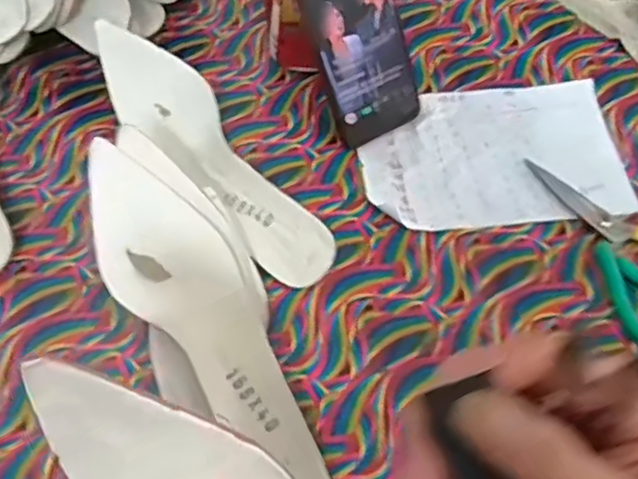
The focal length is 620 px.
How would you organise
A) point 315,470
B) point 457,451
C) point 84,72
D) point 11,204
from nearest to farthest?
point 457,451 → point 315,470 → point 11,204 → point 84,72

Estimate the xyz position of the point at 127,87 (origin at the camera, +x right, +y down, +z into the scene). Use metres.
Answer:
(-0.153, -0.122, 0.481)

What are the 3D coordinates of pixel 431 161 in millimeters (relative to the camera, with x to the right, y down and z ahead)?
(91, -64, 507)

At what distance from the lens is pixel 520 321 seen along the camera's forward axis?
0.449 meters

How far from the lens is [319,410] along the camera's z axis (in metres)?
0.413

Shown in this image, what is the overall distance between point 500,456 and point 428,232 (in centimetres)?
28.3

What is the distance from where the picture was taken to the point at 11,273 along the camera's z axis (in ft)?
1.470

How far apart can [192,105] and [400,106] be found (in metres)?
0.169

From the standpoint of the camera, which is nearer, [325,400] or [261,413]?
[261,413]

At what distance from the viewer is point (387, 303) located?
1.481ft

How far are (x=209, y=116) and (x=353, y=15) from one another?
0.449 feet

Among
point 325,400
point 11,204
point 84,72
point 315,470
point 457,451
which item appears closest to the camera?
point 457,451

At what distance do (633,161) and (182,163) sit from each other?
0.366 metres

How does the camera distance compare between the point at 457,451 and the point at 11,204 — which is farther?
the point at 11,204

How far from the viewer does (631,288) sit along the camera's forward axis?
461 mm

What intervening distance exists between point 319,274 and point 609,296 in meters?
0.209

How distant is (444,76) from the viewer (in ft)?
1.799

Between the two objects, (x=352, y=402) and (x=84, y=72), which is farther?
(x=84, y=72)

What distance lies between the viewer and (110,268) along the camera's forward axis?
1.255 feet

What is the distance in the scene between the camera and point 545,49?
56.4 centimetres

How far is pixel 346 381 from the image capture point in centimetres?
42.4

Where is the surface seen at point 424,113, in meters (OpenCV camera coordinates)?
(0.089, -0.107, 0.524)

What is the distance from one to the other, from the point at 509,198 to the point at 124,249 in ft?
0.973
